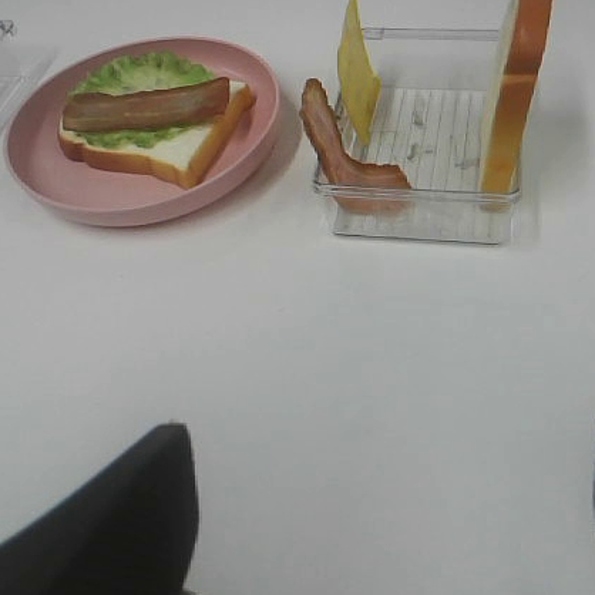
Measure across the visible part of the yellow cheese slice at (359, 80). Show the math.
Physical size ≈ 9.8 cm
Edge pixels: (347, 5), (369, 140)
Apparent size = √((369 - 347)² + (140 - 5)²) = 137 px
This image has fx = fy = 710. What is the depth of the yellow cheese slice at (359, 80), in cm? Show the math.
Distance = focal length · physical size / apparent size = 710 · 9.8 / 137 = 50.8 cm
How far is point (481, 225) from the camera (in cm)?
46.0
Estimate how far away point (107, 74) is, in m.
0.579
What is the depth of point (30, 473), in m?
0.388
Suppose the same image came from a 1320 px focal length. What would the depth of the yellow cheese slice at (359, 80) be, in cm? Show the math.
Distance = focal length · physical size / apparent size = 1320 · 9.8 / 137 = 94.4 cm
